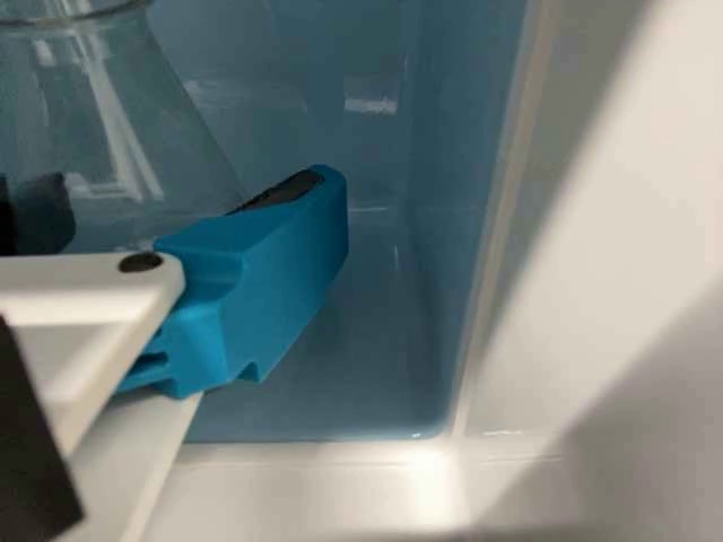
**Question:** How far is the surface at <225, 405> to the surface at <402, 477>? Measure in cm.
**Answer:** 5.9

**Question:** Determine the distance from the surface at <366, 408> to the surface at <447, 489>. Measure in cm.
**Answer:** 3.3

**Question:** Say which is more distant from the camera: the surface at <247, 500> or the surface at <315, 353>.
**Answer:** surface at <315, 353>

